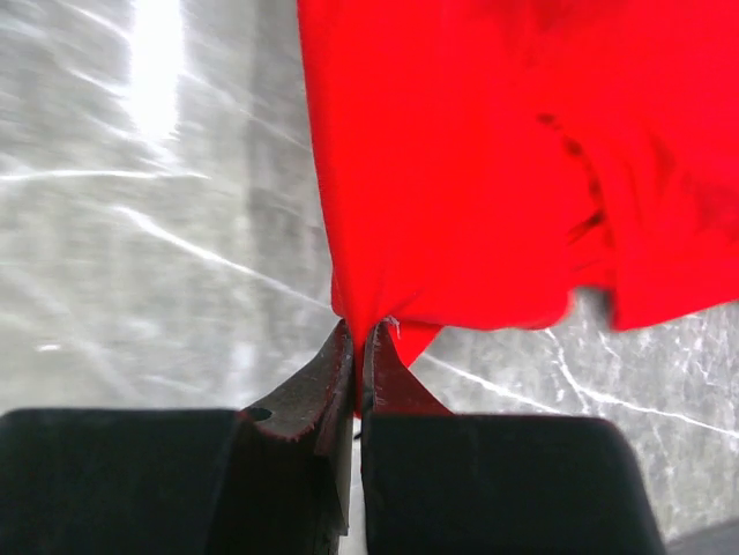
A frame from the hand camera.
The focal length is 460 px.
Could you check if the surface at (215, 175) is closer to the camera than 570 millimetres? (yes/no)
yes
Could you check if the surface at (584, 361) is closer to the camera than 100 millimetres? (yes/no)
no
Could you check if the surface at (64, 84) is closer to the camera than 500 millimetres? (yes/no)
yes
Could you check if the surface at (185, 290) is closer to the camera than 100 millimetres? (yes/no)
no
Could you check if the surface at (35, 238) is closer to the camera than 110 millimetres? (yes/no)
no
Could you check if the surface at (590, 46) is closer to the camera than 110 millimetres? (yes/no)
no
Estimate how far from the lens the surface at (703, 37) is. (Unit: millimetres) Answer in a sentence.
The depth is 273 millimetres.
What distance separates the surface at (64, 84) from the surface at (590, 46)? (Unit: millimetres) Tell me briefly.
roughly 285 millimetres
